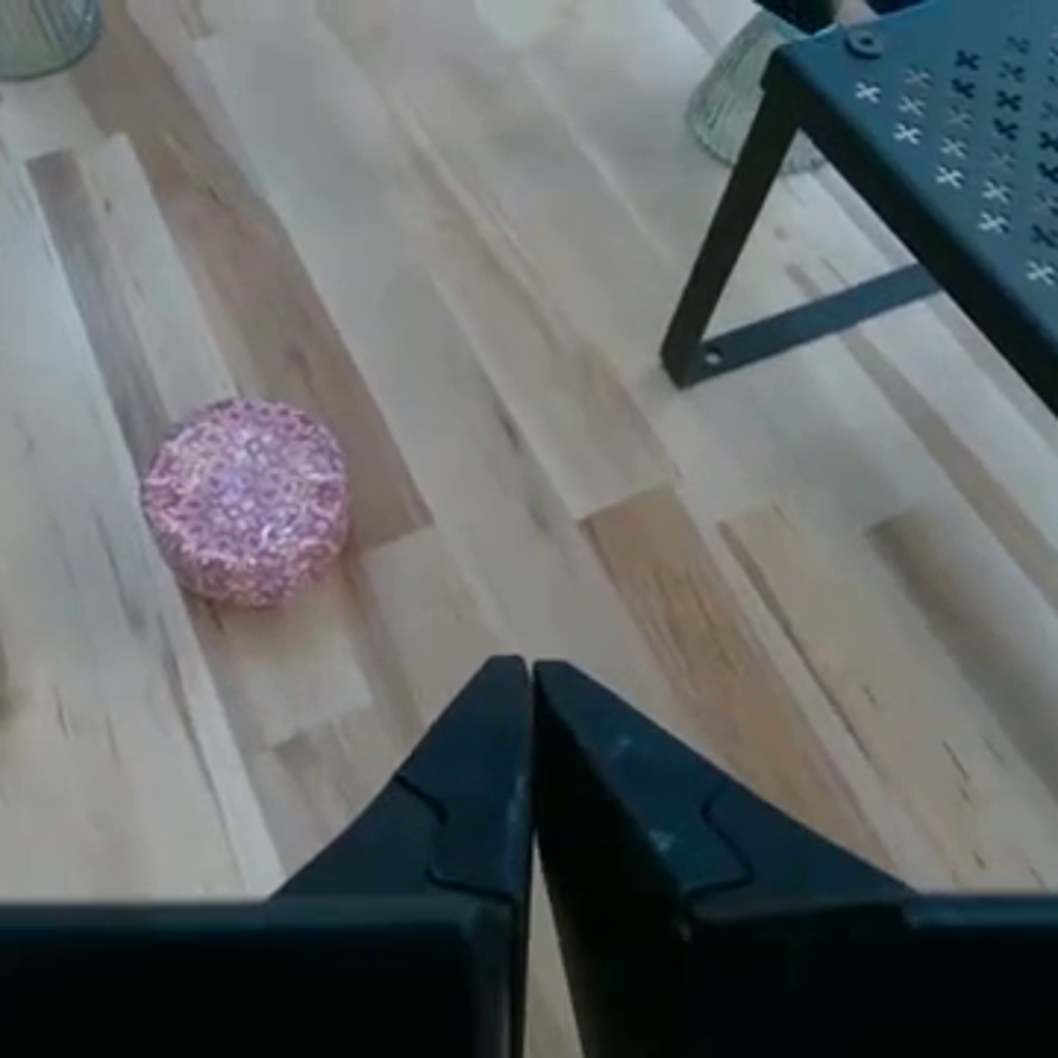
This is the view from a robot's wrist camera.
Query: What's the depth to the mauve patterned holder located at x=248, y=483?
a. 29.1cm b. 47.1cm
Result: a. 29.1cm
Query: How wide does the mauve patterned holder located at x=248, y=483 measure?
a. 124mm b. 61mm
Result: b. 61mm
